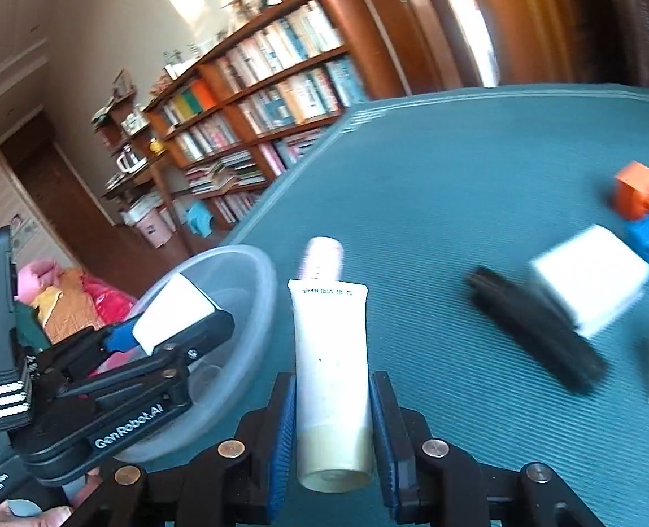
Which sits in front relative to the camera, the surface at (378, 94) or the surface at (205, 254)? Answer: the surface at (205, 254)
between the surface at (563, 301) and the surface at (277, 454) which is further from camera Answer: the surface at (563, 301)
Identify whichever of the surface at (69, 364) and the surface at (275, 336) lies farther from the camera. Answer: the surface at (275, 336)
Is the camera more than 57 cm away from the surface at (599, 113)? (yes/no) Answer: no
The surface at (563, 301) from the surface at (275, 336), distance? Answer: about 19.0 cm
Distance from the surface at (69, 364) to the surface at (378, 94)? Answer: about 119.3 cm
